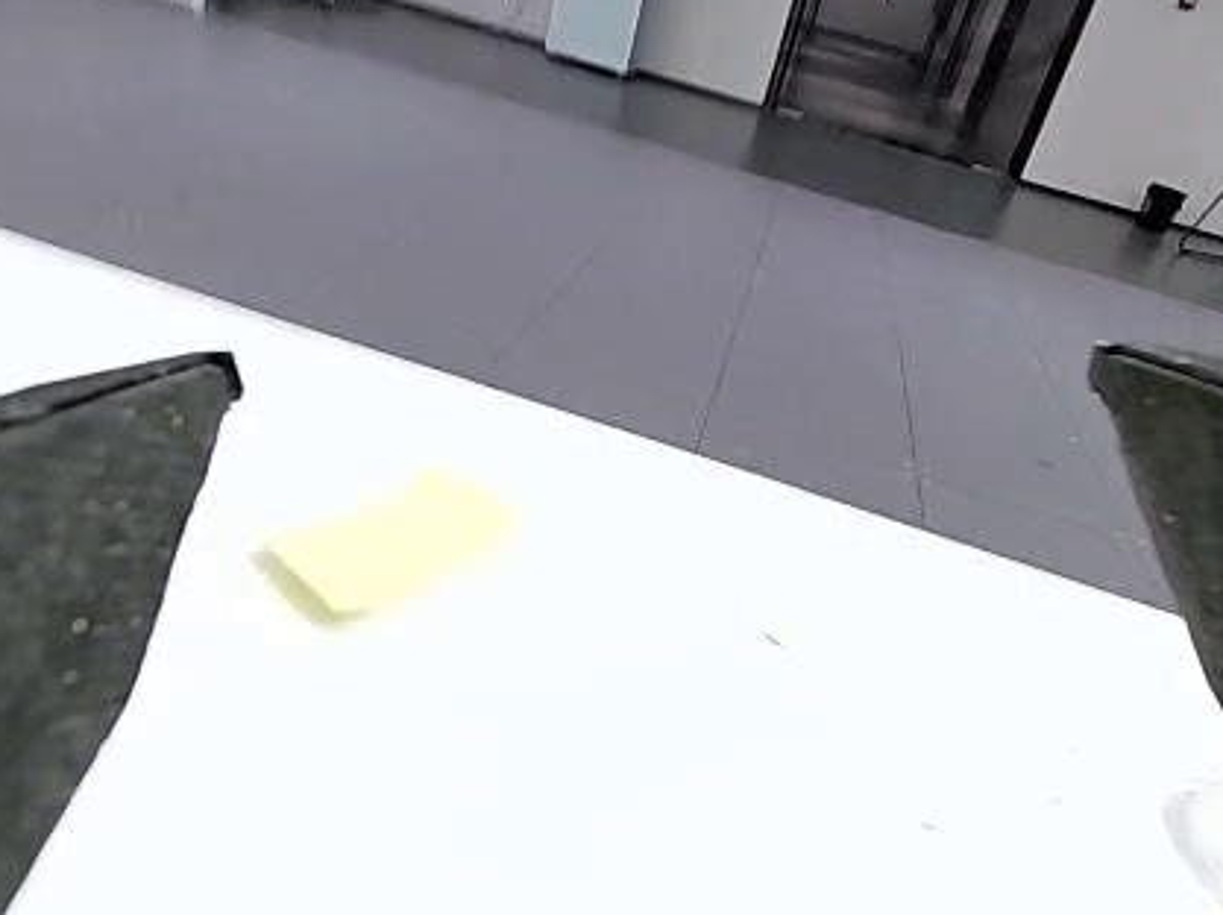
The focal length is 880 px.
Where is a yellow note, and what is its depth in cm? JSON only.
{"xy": [388, 538], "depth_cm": 34.9}
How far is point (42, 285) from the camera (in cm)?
44.6
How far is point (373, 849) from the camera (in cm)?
24.0
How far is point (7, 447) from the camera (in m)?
0.07
